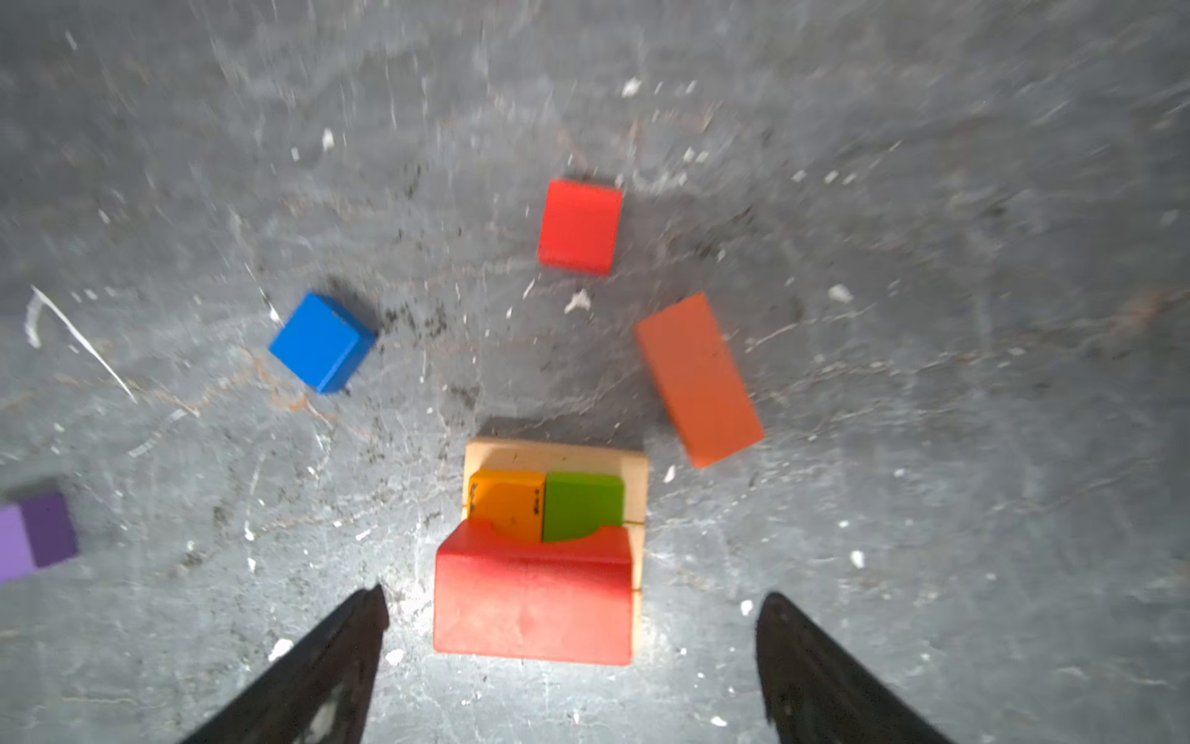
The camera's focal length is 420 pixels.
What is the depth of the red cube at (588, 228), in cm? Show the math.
Actual size ≈ 3.0 cm
Edges: (543, 221), (616, 233)
Apparent size = √((616 - 543)² + (233 - 221)²) = 74 px
Depth = focal length × actual size / apparent size = 420 × 3.0 / 74 = 17.0 cm
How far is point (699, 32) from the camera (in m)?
0.18
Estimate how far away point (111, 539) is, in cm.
19.3
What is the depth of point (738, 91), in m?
0.18
